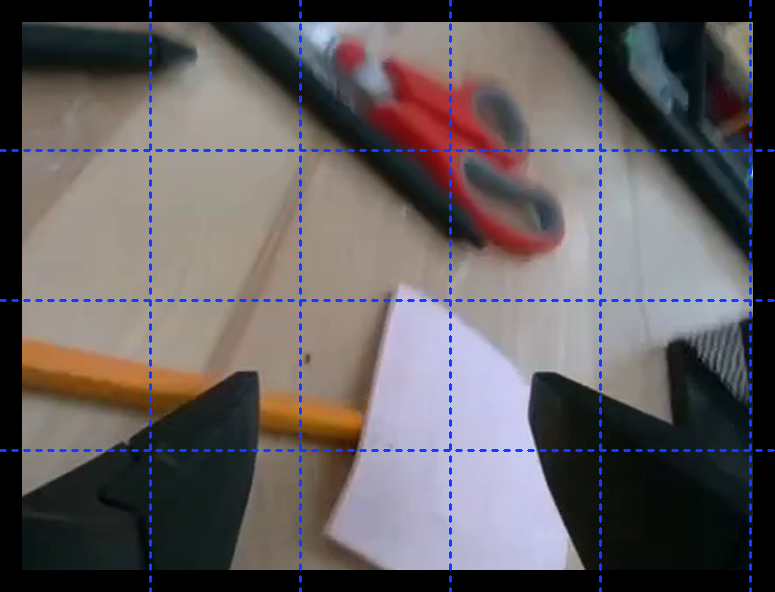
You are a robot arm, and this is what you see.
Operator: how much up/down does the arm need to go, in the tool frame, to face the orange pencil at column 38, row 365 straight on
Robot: 0.015m up
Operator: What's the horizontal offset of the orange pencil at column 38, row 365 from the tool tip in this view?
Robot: 0.057m to the left
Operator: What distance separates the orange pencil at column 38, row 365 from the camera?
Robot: 0.087m
